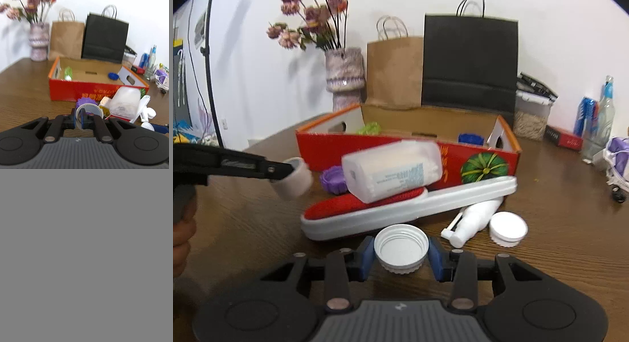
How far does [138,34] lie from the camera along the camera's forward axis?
592mm

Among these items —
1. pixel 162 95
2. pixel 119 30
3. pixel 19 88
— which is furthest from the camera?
pixel 119 30

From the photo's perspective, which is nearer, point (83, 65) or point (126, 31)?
point (83, 65)

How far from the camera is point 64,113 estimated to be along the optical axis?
22.7 centimetres

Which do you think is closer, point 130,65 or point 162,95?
point 162,95

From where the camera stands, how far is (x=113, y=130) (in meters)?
0.078

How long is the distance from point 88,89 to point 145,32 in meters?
0.724

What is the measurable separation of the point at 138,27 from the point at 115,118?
0.773 metres

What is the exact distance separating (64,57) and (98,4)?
0.455 m

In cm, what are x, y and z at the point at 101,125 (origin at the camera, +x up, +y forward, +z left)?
(-3.6, 7.9, -1.5)

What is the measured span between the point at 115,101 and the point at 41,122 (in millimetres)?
156

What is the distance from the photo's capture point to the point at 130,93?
0.213 m

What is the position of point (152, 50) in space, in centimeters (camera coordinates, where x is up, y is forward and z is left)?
(29.9, 64.7, -59.4)

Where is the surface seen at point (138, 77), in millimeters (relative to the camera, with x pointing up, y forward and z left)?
(28, 350, -219)

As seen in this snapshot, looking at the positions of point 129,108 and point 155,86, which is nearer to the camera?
point 129,108

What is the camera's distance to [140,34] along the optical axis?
590 millimetres

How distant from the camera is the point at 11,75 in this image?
13.48 inches

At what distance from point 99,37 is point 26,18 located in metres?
0.447

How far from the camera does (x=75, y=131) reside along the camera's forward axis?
188 mm

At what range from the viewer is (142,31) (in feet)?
1.898

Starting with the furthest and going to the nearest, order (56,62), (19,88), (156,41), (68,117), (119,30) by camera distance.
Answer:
(156,41), (119,30), (56,62), (19,88), (68,117)

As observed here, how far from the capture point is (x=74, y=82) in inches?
9.31

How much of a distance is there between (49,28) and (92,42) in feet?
1.003
